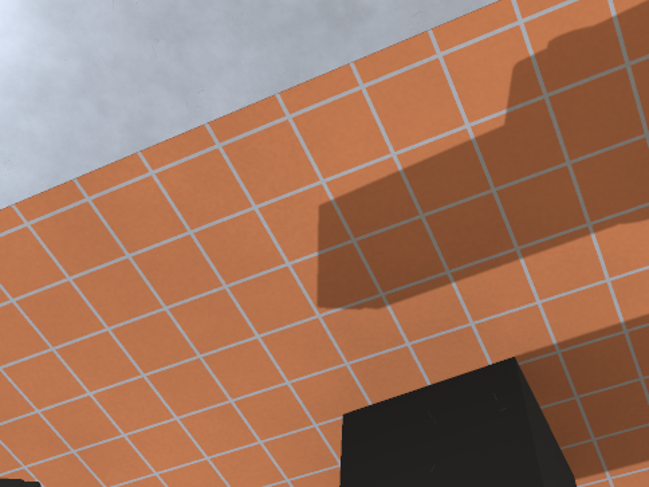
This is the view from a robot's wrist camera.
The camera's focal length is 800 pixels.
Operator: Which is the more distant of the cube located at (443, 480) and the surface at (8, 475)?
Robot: the surface at (8, 475)
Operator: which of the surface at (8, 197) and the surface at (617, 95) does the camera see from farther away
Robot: the surface at (8, 197)
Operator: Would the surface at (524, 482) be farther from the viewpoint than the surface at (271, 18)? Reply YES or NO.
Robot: NO
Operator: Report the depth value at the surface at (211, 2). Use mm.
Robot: 890 millimetres
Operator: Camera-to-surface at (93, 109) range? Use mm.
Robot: 970 millimetres
